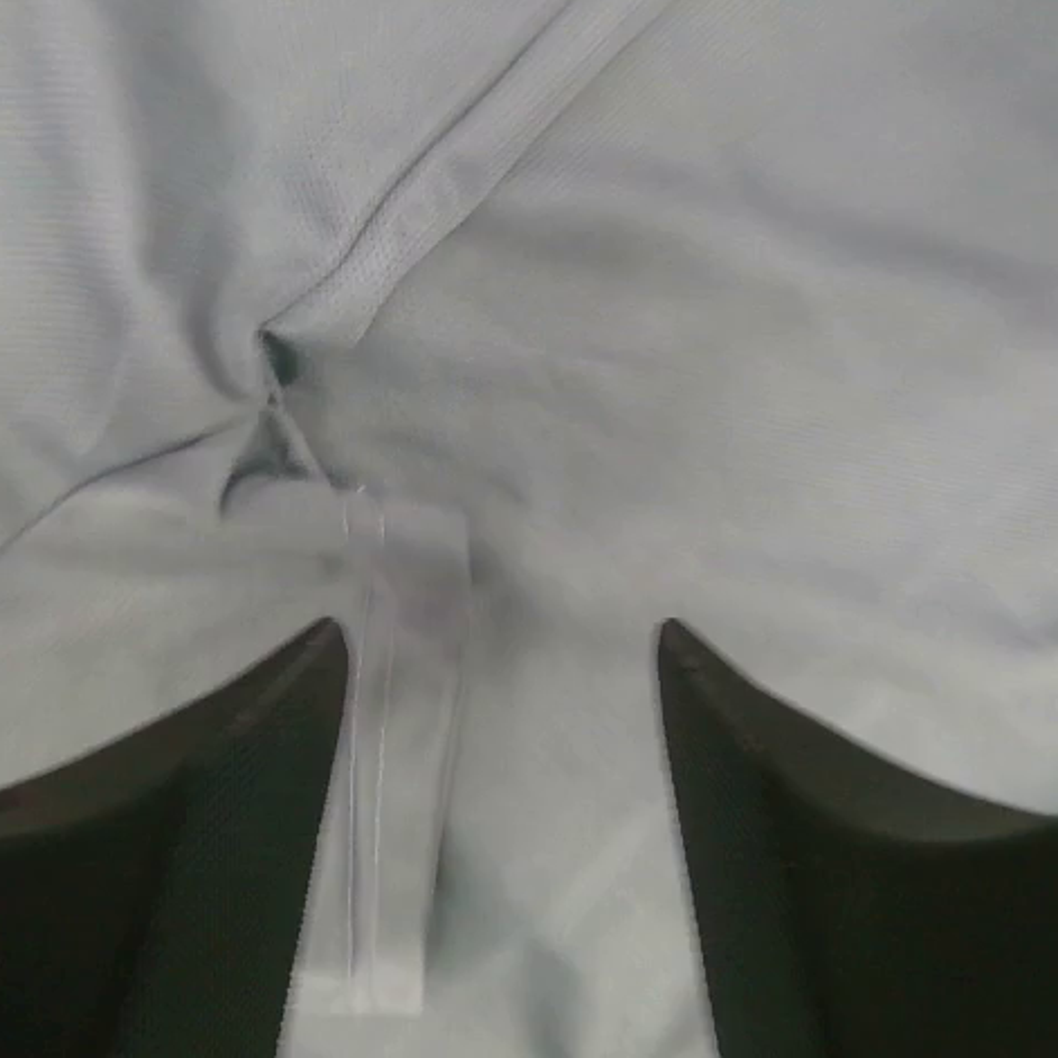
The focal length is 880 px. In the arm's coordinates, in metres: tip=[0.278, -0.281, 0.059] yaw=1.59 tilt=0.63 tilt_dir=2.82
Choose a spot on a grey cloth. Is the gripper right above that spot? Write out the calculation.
Grey cloth: at (821, 340)
Going straight down, the gripper lands at: (457, 560)
Offset right in the image ≈ 0.082 m
Offset up in the image ≈ 0.044 m
Image right, in the arm's axes = (cos(yaw), sin(yaw)) = (cos(1.59), sin(1.59)) = (-0.019, 1.000)
Image up, in the arm's axes = (-sin(yaw), cos(yaw)) = (-1.000, -0.019)
Move = offset right · image right + offset up · image up = 0.082 · (-0.019, 1.000) + 0.044 · (-1.000, -0.019) = (-0.046, 0.081) m
Goal = tip + move = (0.278, -0.281) + (-0.046, 0.081) = (0.232, -0.200) m
Distance to move = √((-0.046)² + 0.081²) = 0.093 m
Lined up (within 0.02 m)? 0.093 ≥ 0.02, so no
